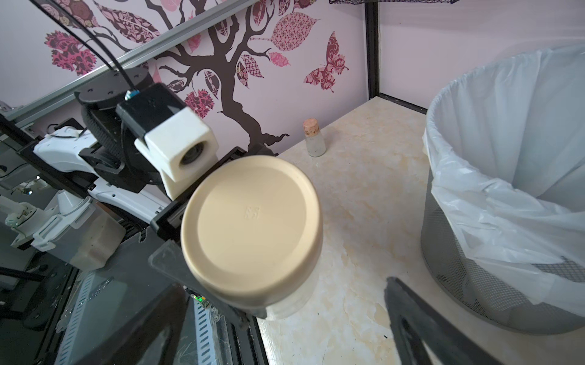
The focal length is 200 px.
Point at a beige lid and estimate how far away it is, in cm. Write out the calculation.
Position in the image: (253, 224)
Endpoints: (203, 182), (306, 278)
Size in the image = √((306 − 203)² + (278 − 182)²) = 141 px
Real size ≈ 8.1 cm
Distance from the camera = focal length × real size ÷ size in the image = 200 × 8.1 ÷ 141 = 11.5 cm
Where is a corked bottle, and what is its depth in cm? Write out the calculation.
Position in the image: (313, 137)
Endpoints: (309, 118), (318, 156)
Size in the image = √((318 − 309)² + (156 − 118)²) = 39 px
Real size ≈ 12.0 cm
Distance from the camera = focal length × real size ÷ size in the image = 200 × 12.0 ÷ 39 = 61.5 cm
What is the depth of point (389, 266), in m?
0.414
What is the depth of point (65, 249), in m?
0.603
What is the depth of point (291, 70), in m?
0.696
